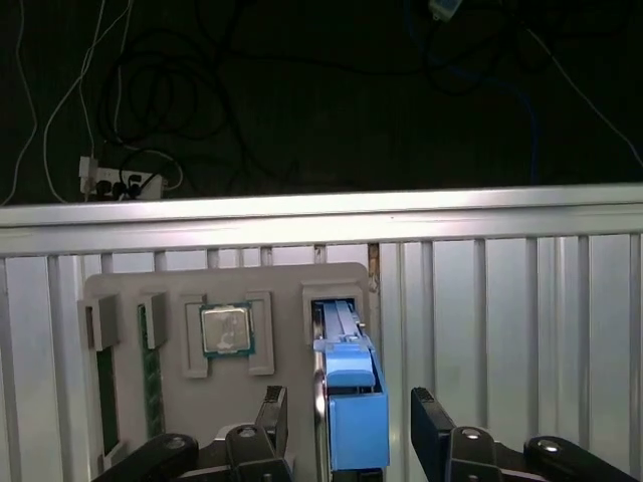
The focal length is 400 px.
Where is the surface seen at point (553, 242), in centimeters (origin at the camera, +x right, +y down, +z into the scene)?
(17.5, -0.2, 29.7)

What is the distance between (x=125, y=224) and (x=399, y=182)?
0.912 metres

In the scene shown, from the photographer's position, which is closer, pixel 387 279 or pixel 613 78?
pixel 387 279

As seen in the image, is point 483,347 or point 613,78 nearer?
point 483,347

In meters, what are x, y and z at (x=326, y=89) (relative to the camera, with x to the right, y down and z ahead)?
(0.013, -0.432, 1.097)

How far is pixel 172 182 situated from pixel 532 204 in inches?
39.61

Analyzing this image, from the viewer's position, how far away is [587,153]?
44.42 inches

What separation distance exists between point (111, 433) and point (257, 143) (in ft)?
3.023

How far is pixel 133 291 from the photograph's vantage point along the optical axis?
11.21 inches

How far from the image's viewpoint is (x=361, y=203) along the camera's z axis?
0.964ft

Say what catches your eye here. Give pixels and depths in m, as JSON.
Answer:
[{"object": "white power strip", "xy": [151, 188], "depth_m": 1.095}, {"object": "disk", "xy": [354, 377], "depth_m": 0.135}]

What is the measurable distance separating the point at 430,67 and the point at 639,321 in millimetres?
975

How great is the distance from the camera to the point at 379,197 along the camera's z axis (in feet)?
0.964

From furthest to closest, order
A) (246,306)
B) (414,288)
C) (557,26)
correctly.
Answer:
(557,26) > (414,288) > (246,306)

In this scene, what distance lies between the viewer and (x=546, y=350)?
0.986ft

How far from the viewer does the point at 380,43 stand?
1.092 m

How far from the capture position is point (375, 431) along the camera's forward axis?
0.458 feet

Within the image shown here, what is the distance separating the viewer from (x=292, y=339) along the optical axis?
0.946 feet
